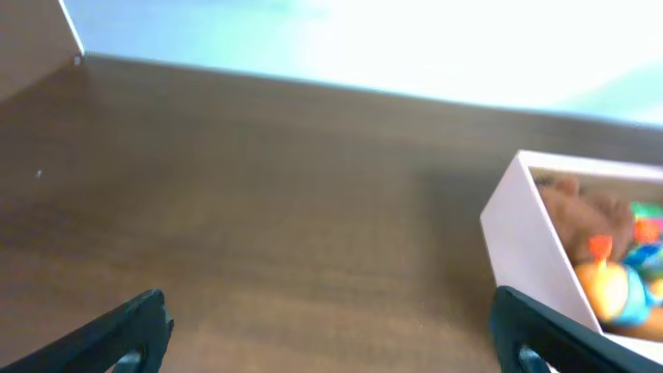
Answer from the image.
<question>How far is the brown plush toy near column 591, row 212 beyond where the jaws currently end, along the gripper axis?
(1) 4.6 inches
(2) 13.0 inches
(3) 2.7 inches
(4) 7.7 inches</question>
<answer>4</answer>
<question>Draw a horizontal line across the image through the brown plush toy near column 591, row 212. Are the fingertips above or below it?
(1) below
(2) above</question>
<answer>1</answer>
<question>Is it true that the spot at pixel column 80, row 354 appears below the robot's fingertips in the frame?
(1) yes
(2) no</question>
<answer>1</answer>
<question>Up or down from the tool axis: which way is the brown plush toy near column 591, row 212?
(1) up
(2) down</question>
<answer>2</answer>
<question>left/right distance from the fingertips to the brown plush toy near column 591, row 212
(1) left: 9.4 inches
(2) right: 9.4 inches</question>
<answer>2</answer>
